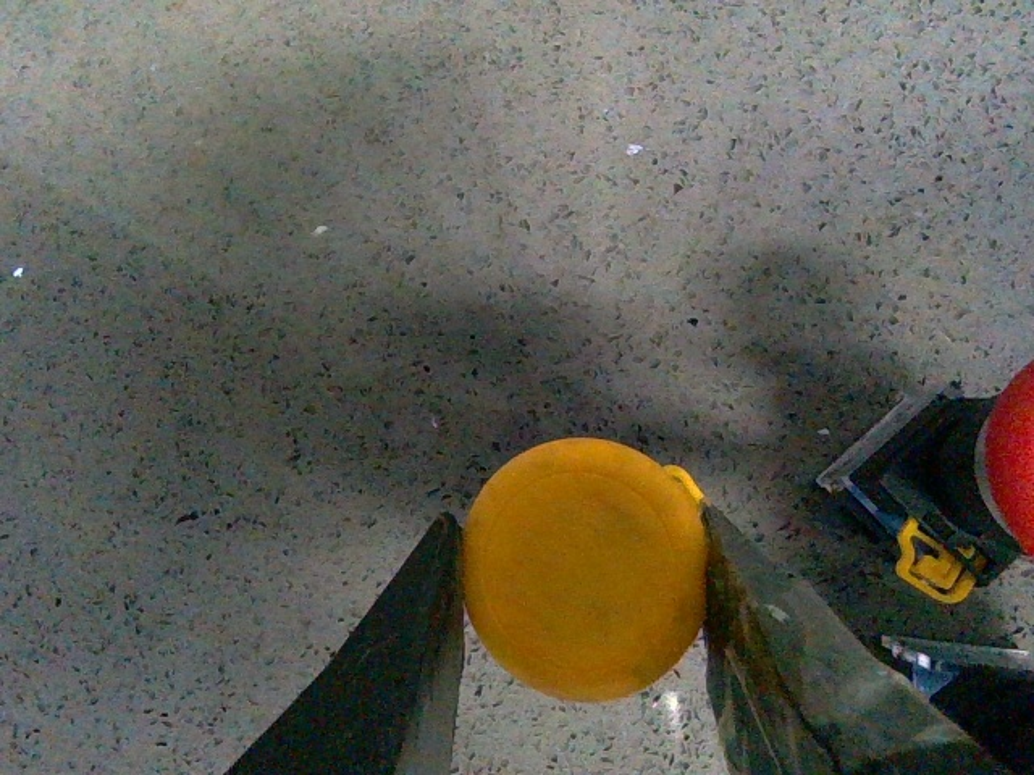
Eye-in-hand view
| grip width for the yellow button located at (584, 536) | 3.3 centimeters |
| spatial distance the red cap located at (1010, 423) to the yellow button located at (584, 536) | 6.1 centimeters |
